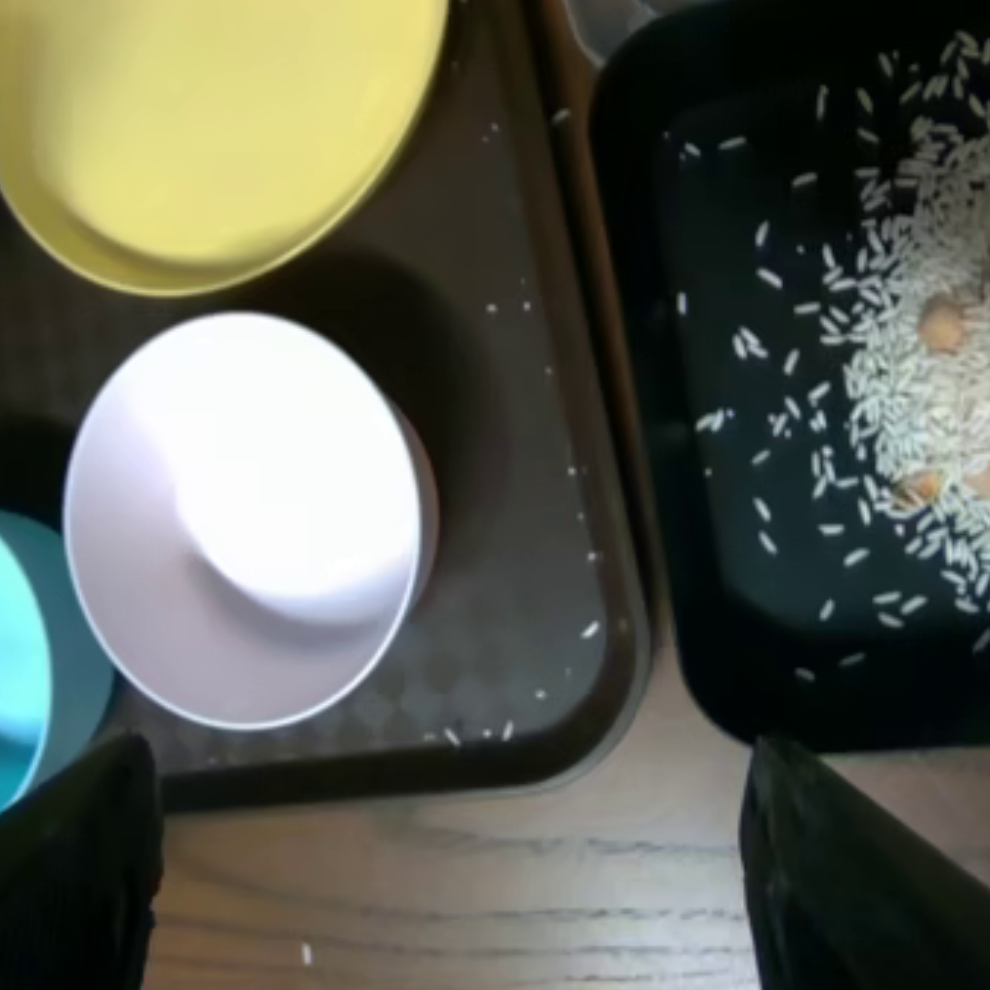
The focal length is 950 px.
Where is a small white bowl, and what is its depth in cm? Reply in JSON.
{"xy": [250, 484], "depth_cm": 31.7}
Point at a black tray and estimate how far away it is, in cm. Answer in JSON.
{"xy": [713, 77], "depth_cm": 25.8}
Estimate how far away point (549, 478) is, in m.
0.285
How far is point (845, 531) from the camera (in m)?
0.256
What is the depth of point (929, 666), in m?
0.248
